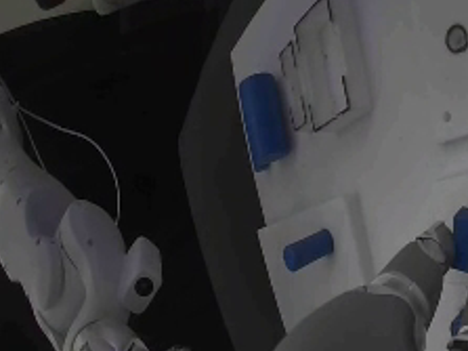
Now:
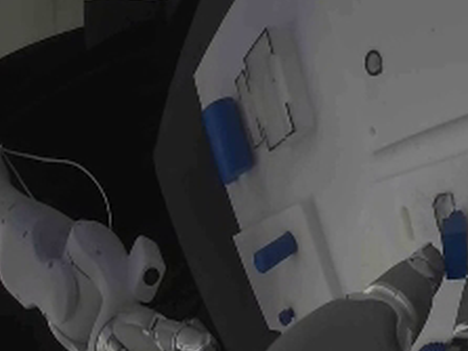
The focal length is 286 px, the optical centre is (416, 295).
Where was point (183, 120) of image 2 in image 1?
[214, 102]
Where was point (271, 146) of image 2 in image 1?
[317, 126]
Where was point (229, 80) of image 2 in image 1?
[272, 55]
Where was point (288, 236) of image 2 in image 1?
[324, 234]
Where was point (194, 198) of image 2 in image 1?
[217, 187]
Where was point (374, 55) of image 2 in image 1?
[458, 30]
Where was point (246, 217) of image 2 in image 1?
[276, 210]
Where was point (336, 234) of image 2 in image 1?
[384, 237]
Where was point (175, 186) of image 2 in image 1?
[198, 173]
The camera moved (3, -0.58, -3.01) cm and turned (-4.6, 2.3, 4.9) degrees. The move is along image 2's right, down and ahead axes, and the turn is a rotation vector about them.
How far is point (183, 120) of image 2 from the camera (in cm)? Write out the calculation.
In image 1: (214, 102)
Lens distortion: too large to triangulate
Depth: about 28.5 cm
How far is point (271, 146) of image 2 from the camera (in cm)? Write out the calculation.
In image 1: (317, 126)
Lens distortion: too large to triangulate
Depth: about 18.5 cm
